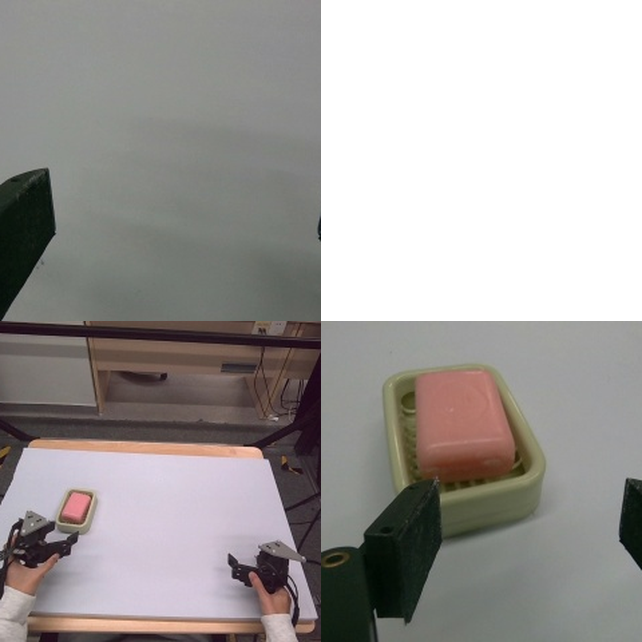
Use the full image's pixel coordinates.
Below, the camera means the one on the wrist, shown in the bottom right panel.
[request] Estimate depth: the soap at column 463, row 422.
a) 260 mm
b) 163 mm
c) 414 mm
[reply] b) 163 mm
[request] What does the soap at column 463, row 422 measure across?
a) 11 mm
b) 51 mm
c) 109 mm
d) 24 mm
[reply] b) 51 mm
